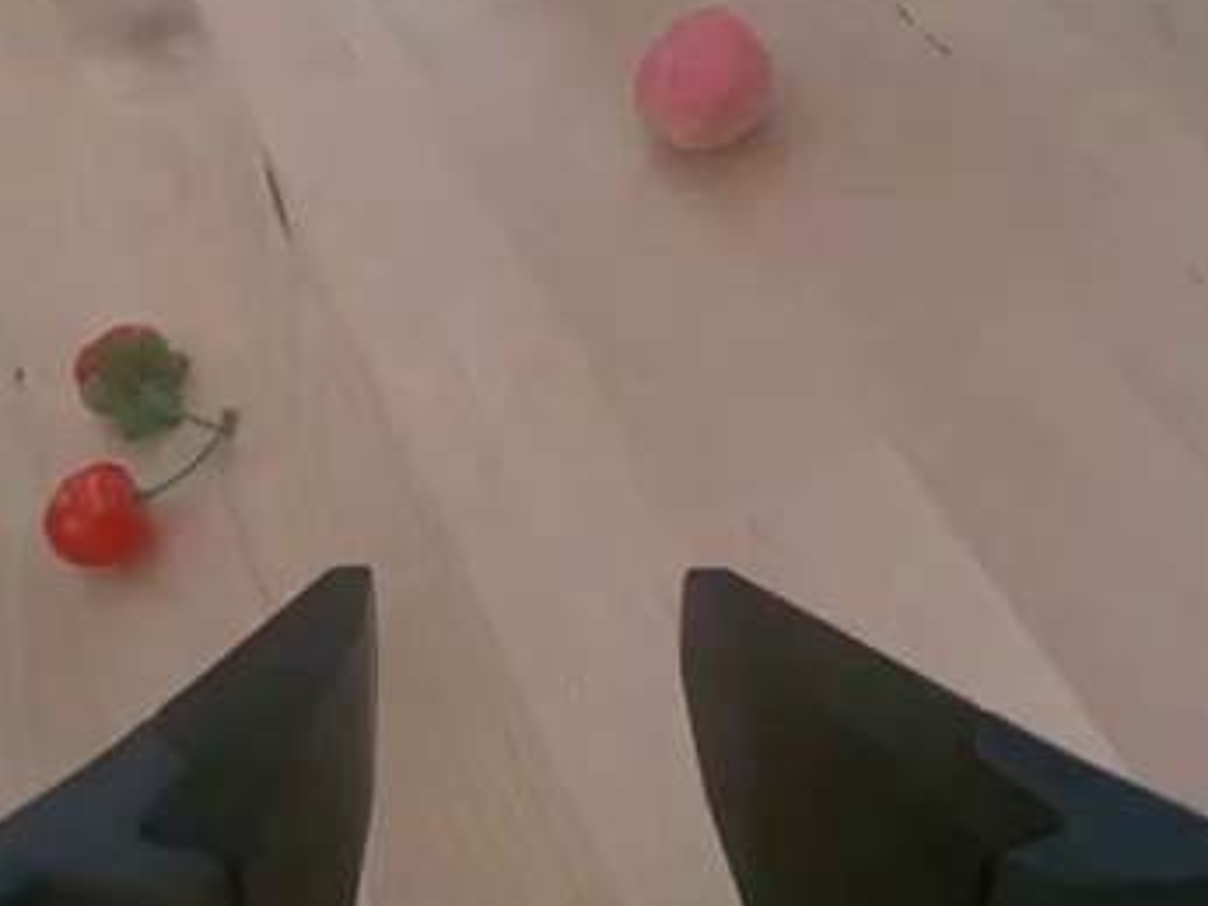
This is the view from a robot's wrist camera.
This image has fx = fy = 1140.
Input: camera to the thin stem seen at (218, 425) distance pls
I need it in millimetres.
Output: The thin stem seen at (218, 425) sits about 297 millimetres away.
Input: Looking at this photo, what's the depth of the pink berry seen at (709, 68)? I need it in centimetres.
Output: Maybe 26.5 centimetres.
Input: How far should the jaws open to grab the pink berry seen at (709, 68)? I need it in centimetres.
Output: 3.1 centimetres, roughly.
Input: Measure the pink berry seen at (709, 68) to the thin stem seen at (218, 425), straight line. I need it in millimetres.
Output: ~150 millimetres
